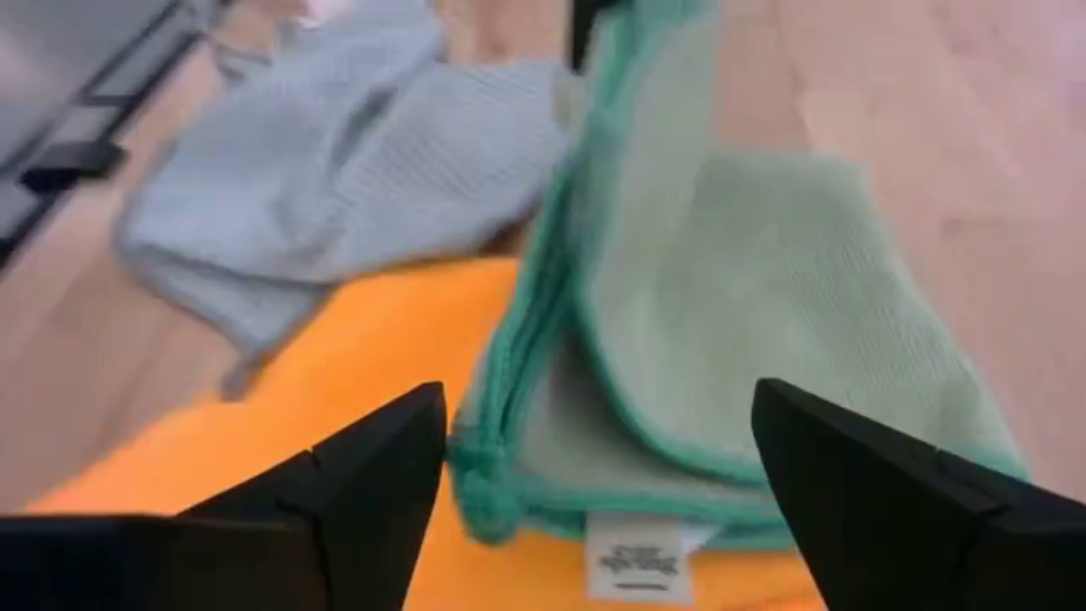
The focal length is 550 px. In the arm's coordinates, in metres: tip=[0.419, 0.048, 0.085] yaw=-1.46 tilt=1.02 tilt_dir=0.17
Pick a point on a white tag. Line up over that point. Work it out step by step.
White tag: at (650, 540)
Going straight down, the gripper lands at: (607, 535)
Error right in the image ≈ 0.012 m
Error up in the image ≈ -0.009 m
Image right, in the arm's axes = (cos(yaw), sin(yaw)) = (cos(-1.46), sin(-1.46)) = (0.111, -0.994)
Image up, in the arm's axes = (-sin(yaw), cos(yaw)) = (0.994, 0.111)
Move = error right * image right + error up * image up = 0.012 * (0.111, -0.994) + (-0.009) * (0.994, 0.111) = (-0.008, -0.013) m
Goal = tip + move = (0.419, 0.048) + (-0.008, -0.013) = (0.411, 0.035) m
Length of the move = sqrt((-0.008)^2 + (-0.013)^2) = 0.015 m
Already lined up (within 0.02 m)? 0.015 < 0.02, so yes
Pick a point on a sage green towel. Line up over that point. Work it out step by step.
Sage green towel: at (715, 277)
Going straight down, the gripper lands at: (607, 535)
Error right in the image ≈ 0.049 m
Error up in the image ≈ 0.091 m
Image right, in the arm's axes = (cos(yaw), sin(yaw)) = (cos(-1.46), sin(-1.46)) = (0.111, -0.994)
Image up, in the arm's axes = (-sin(yaw), cos(yaw)) = (0.994, 0.111)
Move = error right * image right + error up * image up = 0.049 * (0.111, -0.994) + 0.091 * (0.994, 0.111) = (0.096, -0.039) m
Goal = tip + move = (0.419, 0.048) + (0.096, -0.039) = (0.515, 0.009) m
Length of the move = sqrt(0.096^2 + (-0.039)^2) = 0.104 m
Already lined up (within 0.02 m)? 0.104 >= 0.02, so no
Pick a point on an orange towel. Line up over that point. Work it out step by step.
Orange towel: at (397, 333)
Going straight down, the gripper lands at: (607, 535)
Error right in the image ≈ -0.081 m
Error up in the image ≈ 0.078 m
Image right, in the arm's axes = (cos(yaw), sin(yaw)) = (cos(-1.46), sin(-1.46)) = (0.111, -0.994)
Image up, in the arm's axes = (-sin(yaw), cos(yaw)) = (0.994, 0.111)
Move = error right * image right + error up * image up = -0.081 * (0.111, -0.994) + 0.078 * (0.994, 0.111) = (0.069, 0.089) m
Goal = tip + move = (0.419, 0.048) + (0.069, 0.089) = (0.488, 0.137) m
Length of the move = sqrt(0.069^2 + 0.089^2) = 0.113 m
Already lined up (within 0.02 m)? 0.113 >= 0.02, so no
